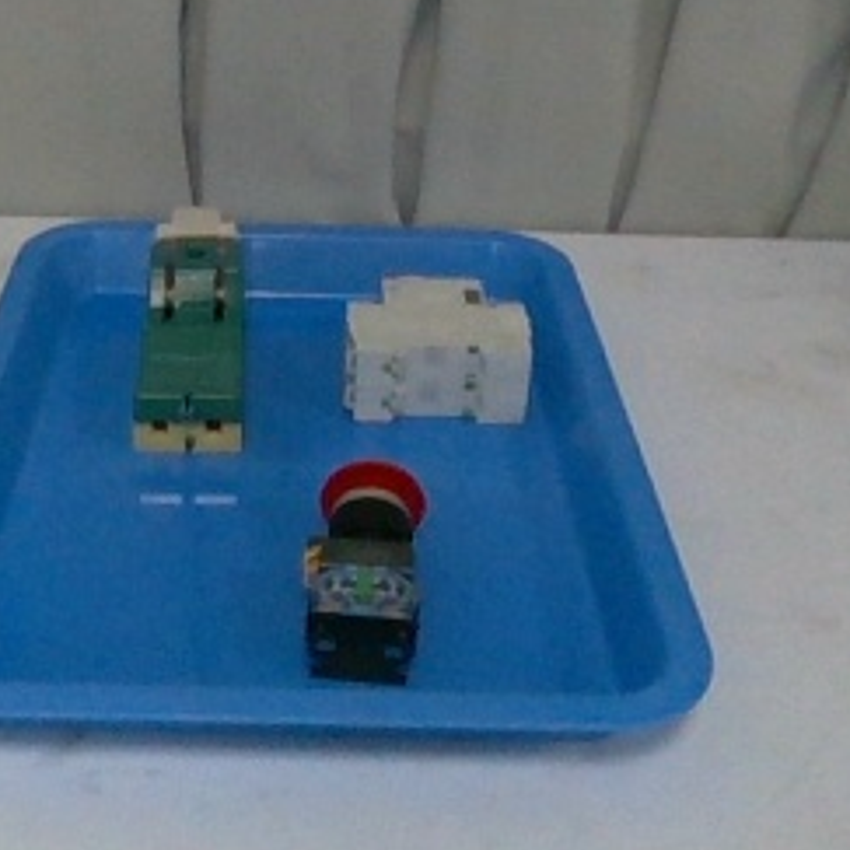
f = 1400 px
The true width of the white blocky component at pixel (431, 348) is 75 mm.
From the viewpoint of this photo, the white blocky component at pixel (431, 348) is 576 mm away.
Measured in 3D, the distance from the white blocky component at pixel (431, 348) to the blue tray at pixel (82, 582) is 174 mm.
